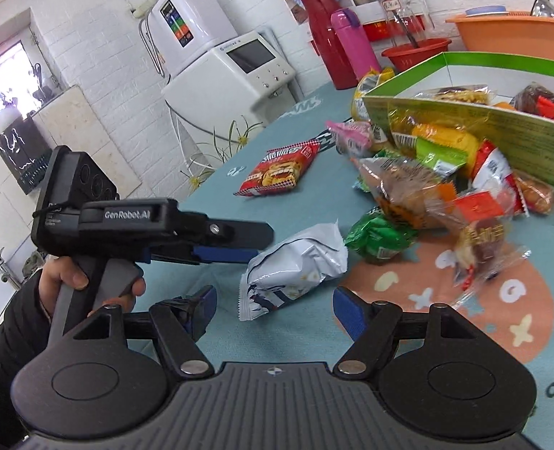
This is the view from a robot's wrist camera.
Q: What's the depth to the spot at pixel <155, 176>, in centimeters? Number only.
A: 101.0
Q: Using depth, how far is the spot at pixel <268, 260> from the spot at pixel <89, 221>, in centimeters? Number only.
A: 12.0
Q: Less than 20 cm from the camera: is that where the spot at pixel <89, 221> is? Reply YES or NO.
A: YES
